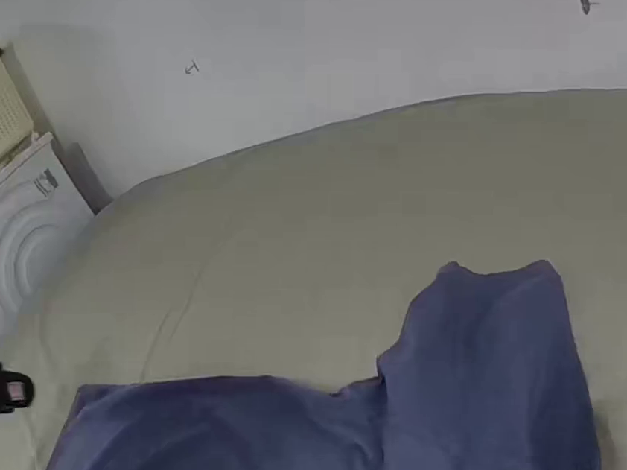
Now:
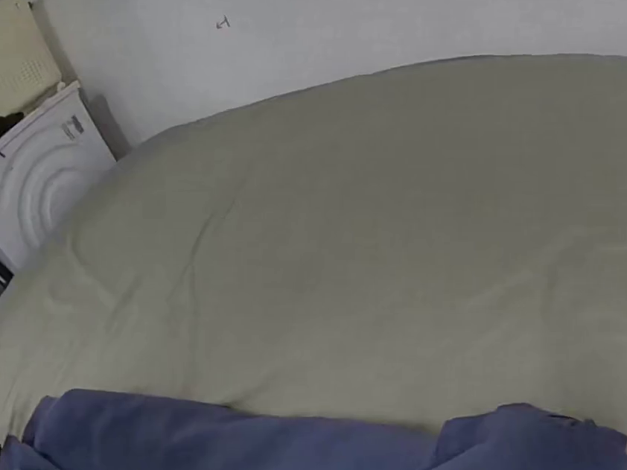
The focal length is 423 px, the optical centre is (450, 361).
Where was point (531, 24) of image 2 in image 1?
[525, 57]
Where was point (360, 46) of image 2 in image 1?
[339, 89]
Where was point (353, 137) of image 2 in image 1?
[323, 215]
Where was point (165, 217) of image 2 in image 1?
[127, 310]
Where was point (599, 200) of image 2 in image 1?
[615, 324]
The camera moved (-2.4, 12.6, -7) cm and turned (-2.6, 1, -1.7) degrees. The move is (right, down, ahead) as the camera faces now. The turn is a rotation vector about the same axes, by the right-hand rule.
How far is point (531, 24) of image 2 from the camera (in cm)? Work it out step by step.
Match in image 1: (525, 57)
Lens distortion: too large to triangulate
Depth ≈ 81.5 cm
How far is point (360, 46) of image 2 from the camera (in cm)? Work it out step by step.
Match in image 1: (339, 89)
Lens distortion: too large to triangulate
Depth ≈ 91.2 cm
